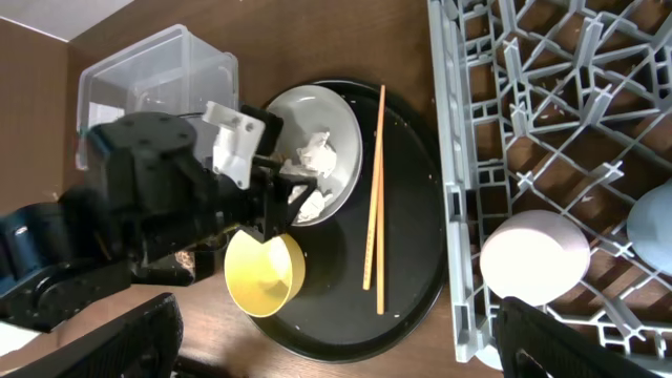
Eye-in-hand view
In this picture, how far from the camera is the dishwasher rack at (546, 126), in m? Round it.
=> about 0.31 m
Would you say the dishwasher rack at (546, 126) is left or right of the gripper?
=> right
